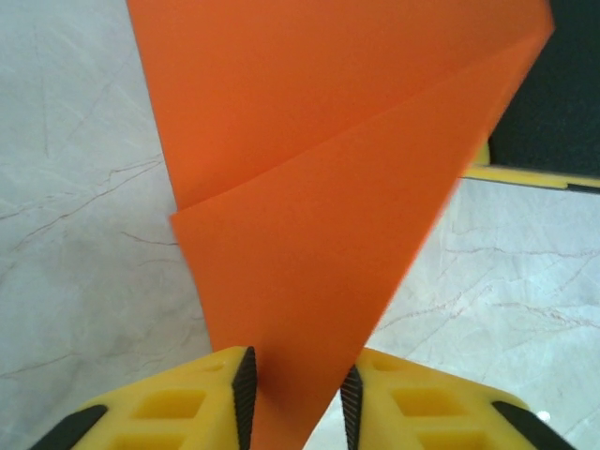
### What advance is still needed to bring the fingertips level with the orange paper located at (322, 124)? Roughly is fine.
2 cm

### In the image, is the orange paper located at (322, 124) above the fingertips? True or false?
true

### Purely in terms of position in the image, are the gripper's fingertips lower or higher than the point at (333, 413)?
higher

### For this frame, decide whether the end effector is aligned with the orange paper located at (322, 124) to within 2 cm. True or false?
false

